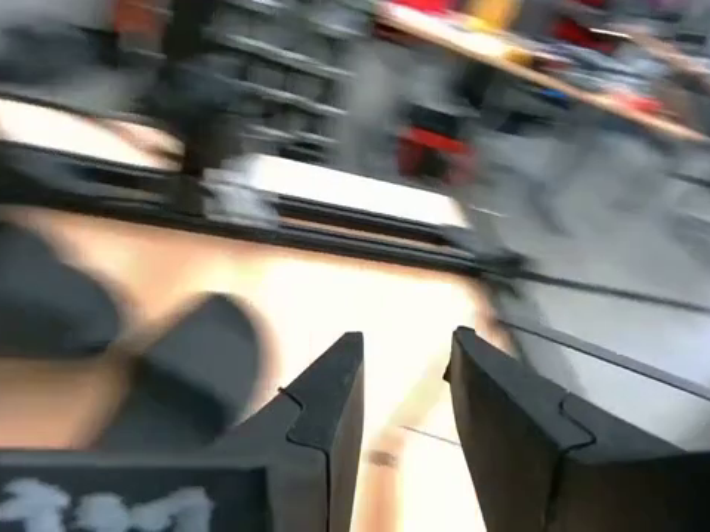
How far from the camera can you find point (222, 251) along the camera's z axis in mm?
495

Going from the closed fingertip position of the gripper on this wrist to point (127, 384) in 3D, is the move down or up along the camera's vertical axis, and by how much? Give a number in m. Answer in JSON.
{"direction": "down", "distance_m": 0.064}

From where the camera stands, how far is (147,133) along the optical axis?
0.592 meters

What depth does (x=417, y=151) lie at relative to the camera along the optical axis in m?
2.466

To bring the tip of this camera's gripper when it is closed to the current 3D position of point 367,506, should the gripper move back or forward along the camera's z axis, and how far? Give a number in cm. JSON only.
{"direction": "forward", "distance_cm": 24.7}

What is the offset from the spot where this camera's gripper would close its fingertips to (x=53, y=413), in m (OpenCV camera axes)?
(-0.217, 0.081, 0.216)

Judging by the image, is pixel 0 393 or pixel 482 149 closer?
pixel 0 393

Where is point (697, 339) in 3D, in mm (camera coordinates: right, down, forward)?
(1769, 378, 2434)

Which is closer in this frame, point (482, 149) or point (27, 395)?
point (27, 395)

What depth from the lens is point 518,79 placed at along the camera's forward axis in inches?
92.72

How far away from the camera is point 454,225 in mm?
670

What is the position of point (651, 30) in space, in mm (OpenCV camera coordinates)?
(2249, -1789, 3583)

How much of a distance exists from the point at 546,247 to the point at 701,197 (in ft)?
5.620

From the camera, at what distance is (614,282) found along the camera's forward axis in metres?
2.562

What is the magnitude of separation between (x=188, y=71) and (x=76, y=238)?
0.621ft

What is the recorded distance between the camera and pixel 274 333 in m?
0.442

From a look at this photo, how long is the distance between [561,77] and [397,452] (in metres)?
2.104

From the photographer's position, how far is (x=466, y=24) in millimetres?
2142

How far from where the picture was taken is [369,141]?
104.44 inches

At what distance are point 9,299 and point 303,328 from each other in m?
0.235

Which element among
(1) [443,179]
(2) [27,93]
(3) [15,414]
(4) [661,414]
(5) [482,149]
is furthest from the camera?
(5) [482,149]

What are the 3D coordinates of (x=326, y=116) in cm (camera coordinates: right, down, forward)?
(-13.0, -67.5, 215.5)

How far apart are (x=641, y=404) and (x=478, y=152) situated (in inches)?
71.62

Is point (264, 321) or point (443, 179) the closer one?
point (264, 321)

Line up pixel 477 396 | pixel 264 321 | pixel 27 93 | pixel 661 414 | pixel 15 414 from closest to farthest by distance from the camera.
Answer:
pixel 477 396 → pixel 27 93 → pixel 15 414 → pixel 264 321 → pixel 661 414

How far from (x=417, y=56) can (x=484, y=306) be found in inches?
79.33

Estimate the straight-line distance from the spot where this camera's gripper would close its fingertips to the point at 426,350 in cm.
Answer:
40.0
